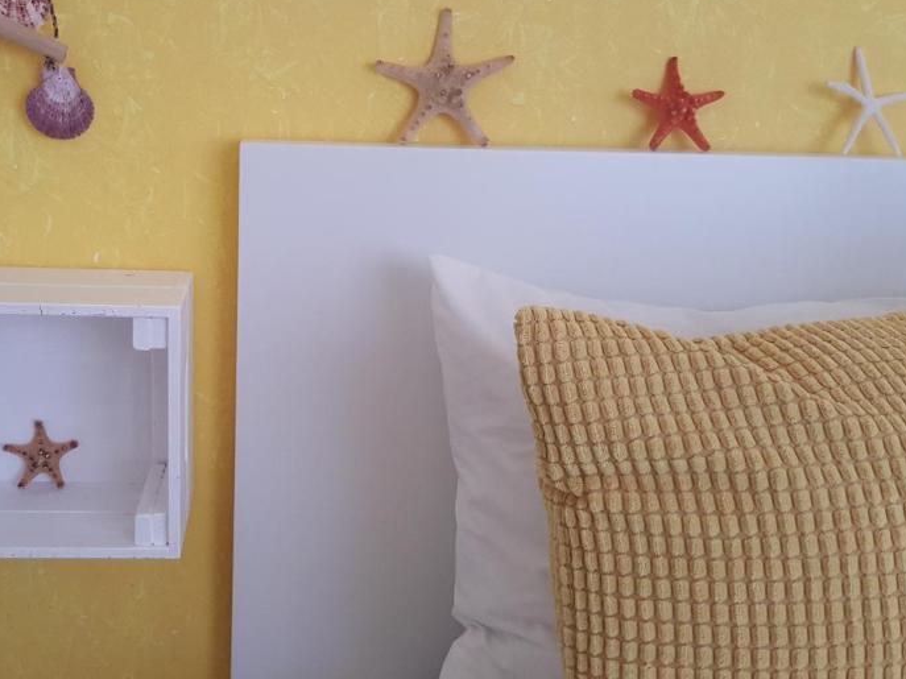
What's the camera depth reading for the red starfish on wall at 677,107? around 0.996 metres
Depth of the spot at pixel 148,224 minus depth of the spot at pixel 596,396? around 0.294 metres
How far into the scene is the beige starfish on wall at 443,85, counting from the camera? around 0.973 metres
Depth to the white starfish on wall at 869,103, please. around 1.022 metres
Please verify whether the lens is less than 2 metres from the spot at pixel 282,164. yes
camera to the spot at pixel 624,85 distance pls around 1.015 metres
